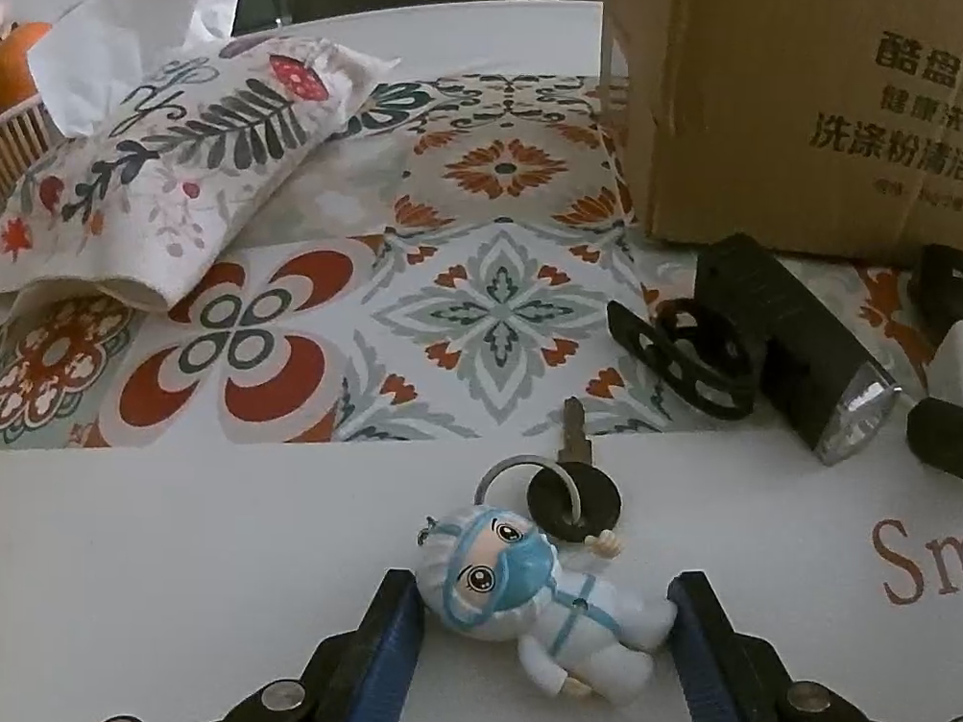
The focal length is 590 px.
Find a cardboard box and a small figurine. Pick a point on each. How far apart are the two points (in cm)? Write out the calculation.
Cardboard box: pixel (841, 63), depth ≈ 13.6 cm
Small figurine: pixel (494, 579), depth ≈ 10.1 cm
Offset across the image ≈ 16.9 cm
Depth offset = 13.6 − 10.1 = 3.5 cm
Total distance = √(offset across the image² + depth offset²) = √(16.9² + 3.5²) = 17.3 cm
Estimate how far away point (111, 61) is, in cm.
15.3
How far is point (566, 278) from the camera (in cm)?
19.5
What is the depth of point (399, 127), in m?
0.28
